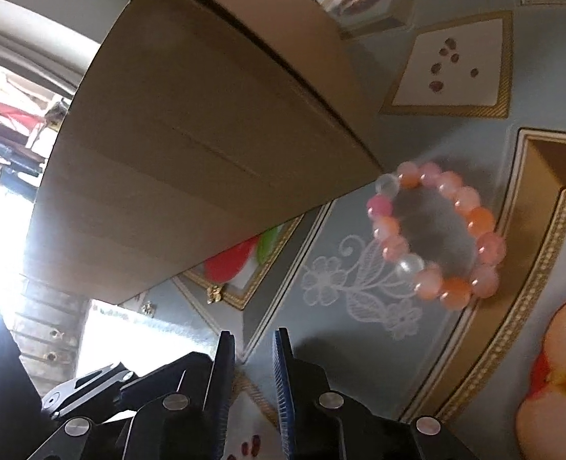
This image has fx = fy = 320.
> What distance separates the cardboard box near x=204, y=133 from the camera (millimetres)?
118 mm.
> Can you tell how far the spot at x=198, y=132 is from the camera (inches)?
4.6 in.
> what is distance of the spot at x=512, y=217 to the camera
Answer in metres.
0.089 m.
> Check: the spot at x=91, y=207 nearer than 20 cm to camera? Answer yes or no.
Yes.
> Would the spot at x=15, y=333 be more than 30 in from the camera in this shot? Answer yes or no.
Yes.
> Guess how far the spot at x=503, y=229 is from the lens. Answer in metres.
0.091 m.
